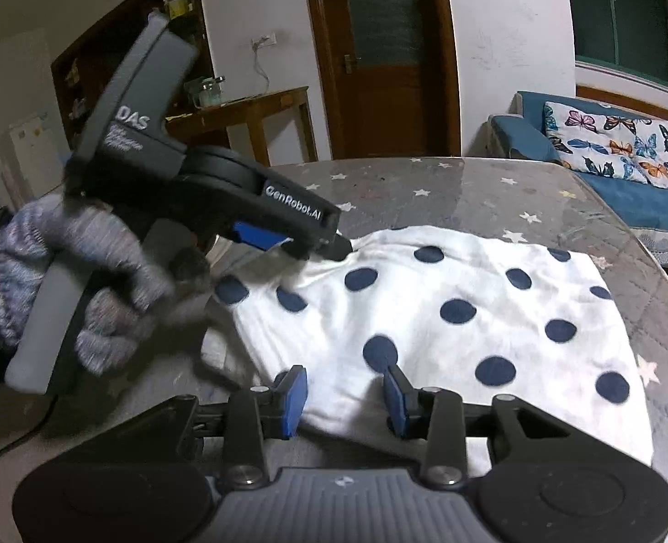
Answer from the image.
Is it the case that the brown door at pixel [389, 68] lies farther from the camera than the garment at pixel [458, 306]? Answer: Yes.
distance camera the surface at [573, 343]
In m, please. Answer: The depth is 0.152 m.
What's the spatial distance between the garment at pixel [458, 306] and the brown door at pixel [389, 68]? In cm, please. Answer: Estimated: 236.0 cm.
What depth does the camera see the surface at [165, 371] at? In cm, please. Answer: It's 21.4 cm away.
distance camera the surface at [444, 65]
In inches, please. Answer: Its depth is about 67.7 in.
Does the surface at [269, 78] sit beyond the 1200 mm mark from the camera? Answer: Yes.
